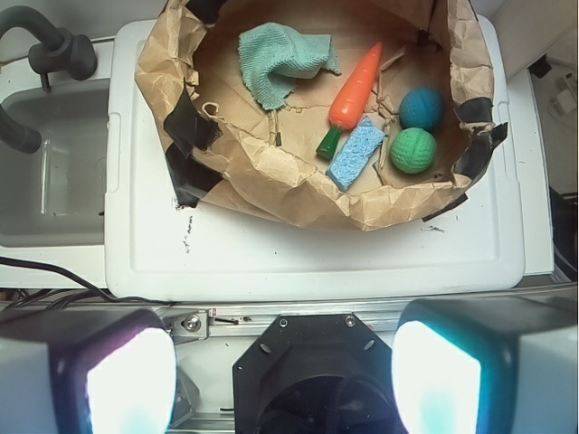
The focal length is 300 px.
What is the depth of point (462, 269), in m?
0.281
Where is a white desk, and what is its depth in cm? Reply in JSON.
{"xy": [317, 250], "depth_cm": 28.7}
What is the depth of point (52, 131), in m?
0.346
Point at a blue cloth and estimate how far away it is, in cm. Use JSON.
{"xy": [282, 59], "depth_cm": 26.0}
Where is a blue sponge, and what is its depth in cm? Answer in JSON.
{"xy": [355, 152], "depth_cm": 27.8}
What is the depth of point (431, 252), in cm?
28.4
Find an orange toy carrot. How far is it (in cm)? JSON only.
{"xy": [355, 87], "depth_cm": 28.1}
